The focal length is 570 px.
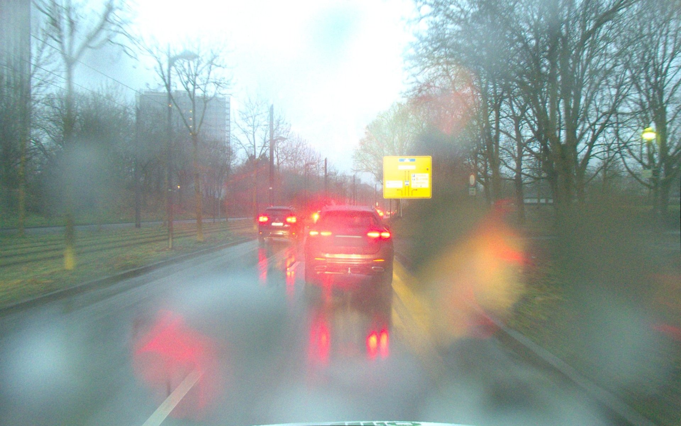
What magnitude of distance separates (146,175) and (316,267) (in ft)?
211

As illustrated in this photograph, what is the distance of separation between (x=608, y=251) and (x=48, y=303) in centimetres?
1573

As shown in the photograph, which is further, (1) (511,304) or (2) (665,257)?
(2) (665,257)

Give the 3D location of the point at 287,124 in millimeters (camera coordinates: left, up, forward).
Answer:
(3604, 5048, 35479)

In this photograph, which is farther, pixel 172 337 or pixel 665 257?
pixel 665 257

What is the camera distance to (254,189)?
35.4m

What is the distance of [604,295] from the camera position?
916cm

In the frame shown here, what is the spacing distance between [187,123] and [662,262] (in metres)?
16.9

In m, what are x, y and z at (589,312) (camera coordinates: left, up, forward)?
(-3.32, -1.34, 7.82)

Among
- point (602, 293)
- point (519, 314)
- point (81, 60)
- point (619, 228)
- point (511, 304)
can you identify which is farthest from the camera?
point (619, 228)

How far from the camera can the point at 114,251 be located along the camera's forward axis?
19.5 m

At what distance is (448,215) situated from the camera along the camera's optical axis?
41.9m

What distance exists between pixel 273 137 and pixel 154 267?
22.0 metres

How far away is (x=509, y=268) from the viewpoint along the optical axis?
1338 cm

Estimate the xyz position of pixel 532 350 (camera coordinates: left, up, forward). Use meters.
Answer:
(-1.96, -1.42, 6.02)

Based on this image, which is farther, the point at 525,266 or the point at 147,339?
the point at 525,266

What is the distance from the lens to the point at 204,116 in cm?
2327

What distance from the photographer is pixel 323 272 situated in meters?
11.0

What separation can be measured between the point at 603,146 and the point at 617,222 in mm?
5974

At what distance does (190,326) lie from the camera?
7628 millimetres

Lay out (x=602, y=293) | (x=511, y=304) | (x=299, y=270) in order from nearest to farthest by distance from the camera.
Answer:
1. (x=511, y=304)
2. (x=602, y=293)
3. (x=299, y=270)

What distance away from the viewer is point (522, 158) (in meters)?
40.7

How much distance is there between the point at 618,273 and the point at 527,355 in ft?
23.3
